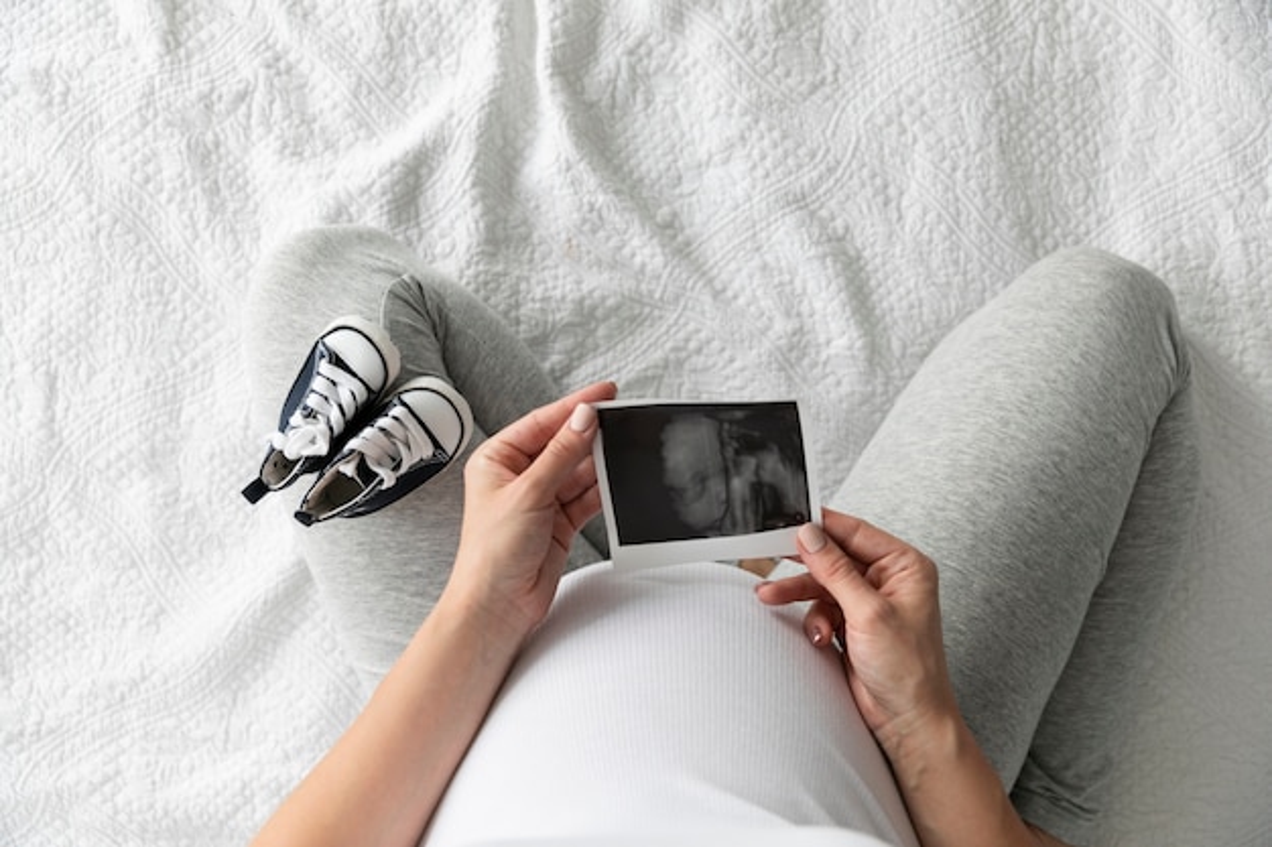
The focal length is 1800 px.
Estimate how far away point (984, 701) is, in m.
0.913
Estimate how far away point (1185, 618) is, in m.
1.075
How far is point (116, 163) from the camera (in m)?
1.198
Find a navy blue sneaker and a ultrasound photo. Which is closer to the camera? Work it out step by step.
Navy blue sneaker: pixel (328, 401), depth: about 97.1 cm
Ultrasound photo: pixel (702, 480), depth: about 87.4 cm
Depths: 87.4 < 97.1
Answer: ultrasound photo
